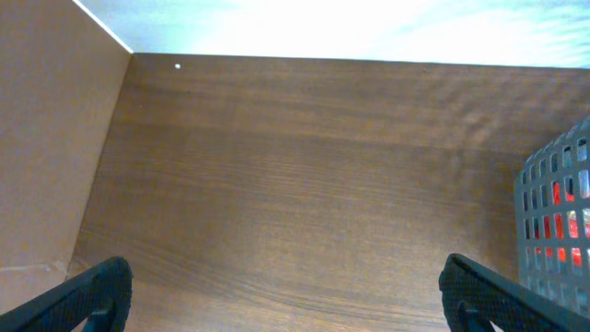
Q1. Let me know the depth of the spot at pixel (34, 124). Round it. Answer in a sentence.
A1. Seen from the camera, the spot at pixel (34, 124) lies at a depth of 0.44 m.

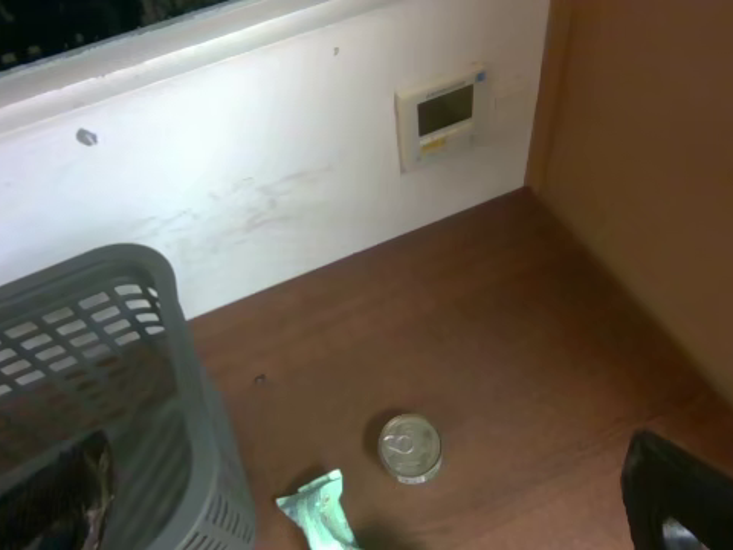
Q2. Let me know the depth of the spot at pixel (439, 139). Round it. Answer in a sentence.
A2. Seen from the camera, the spot at pixel (439, 139) lies at a depth of 0.69 m.

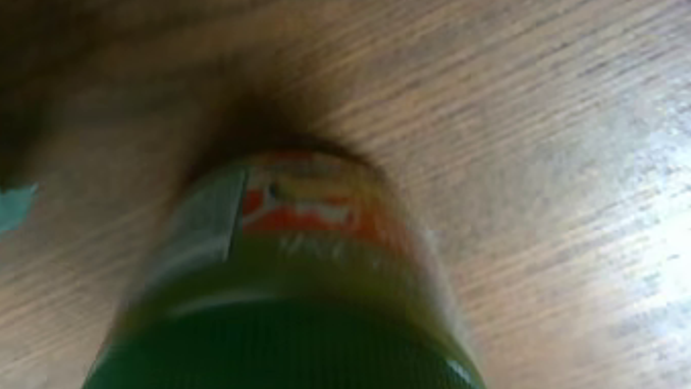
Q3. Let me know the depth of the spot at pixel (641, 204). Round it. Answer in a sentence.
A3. Seen from the camera, the spot at pixel (641, 204) lies at a depth of 0.16 m.

